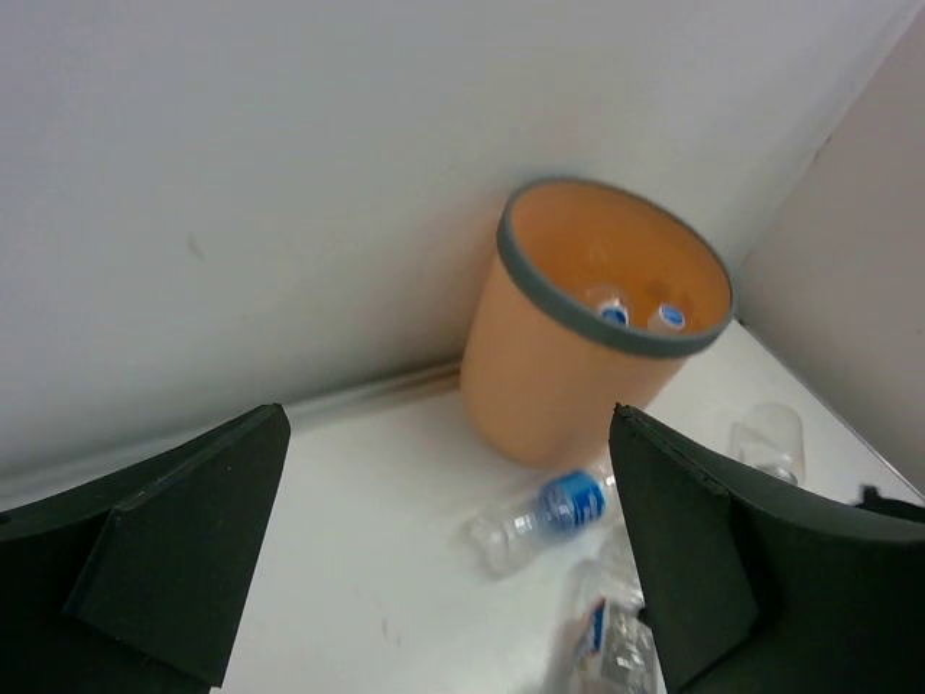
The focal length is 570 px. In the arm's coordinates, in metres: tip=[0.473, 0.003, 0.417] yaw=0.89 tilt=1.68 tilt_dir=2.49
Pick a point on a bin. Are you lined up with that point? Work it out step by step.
Bin: at (557, 391)
Where the gripper would land if lowered vertically: below the picture
Gap right in the picture ≈ 0.152 m
Gap up in the picture ≈ 0.267 m
Picture right, in the arm's axes = (cos(yaw), sin(yaw)) = (cos(0.89), sin(0.89)) = (0.629, 0.777)
Picture up, in the arm's axes = (-sin(yaw), cos(yaw)) = (-0.777, 0.629)
Move = gap right × picture right + gap up × picture up = 0.152 × (0.629, 0.777) + 0.267 × (-0.777, 0.629) = (-0.112, 0.286) m
New position = tip + move = (0.473, 0.003) + (-0.112, 0.286) = (0.361, 0.289) m
Distance to move = √((-0.112)² + 0.286²) = 0.307 m
Lined up (within 0.02 m)? 0.307 ≥ 0.02, so no
